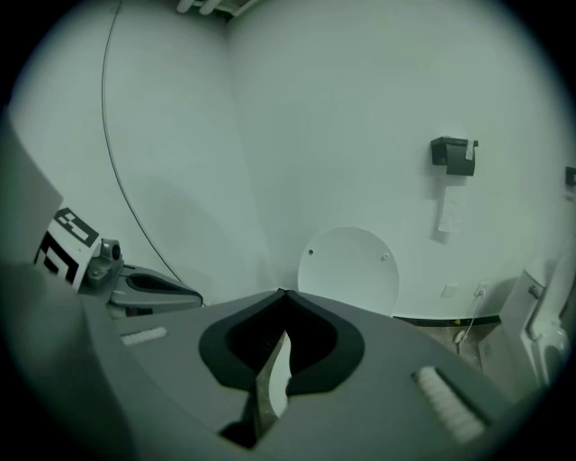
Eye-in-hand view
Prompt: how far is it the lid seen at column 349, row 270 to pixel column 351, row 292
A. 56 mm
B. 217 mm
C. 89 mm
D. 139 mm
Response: C.

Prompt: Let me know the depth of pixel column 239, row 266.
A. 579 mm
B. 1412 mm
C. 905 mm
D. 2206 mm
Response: C.

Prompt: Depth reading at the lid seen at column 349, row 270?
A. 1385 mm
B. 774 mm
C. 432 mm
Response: C.

